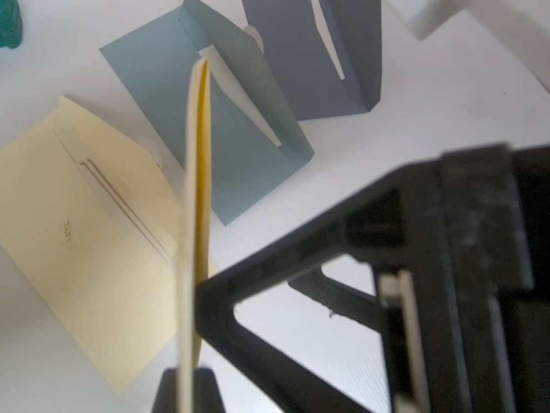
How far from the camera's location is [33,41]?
312 mm

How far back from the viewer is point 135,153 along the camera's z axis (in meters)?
0.32

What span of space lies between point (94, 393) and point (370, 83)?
0.38 metres

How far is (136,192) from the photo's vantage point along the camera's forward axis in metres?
0.31

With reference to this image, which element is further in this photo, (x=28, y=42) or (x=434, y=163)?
(x=28, y=42)

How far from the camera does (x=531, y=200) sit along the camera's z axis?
68 mm

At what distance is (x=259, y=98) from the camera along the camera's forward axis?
1.191 ft

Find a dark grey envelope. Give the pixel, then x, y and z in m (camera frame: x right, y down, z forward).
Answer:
[289,29], at (0.013, -0.191, 0.421)

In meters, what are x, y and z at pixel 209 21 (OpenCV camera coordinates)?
(-0.069, -0.181, 0.361)

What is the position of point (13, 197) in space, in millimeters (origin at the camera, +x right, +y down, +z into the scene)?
(-224, -6, 268)

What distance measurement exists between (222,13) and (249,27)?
3.5cm

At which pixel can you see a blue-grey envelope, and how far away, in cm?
[161,85], 34.6 cm

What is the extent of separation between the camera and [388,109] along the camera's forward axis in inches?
17.03

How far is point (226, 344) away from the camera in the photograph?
0.11 meters

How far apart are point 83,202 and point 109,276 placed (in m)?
0.07

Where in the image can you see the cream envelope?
[196,197]

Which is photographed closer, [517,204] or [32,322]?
[517,204]

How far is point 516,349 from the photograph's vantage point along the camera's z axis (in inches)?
2.64
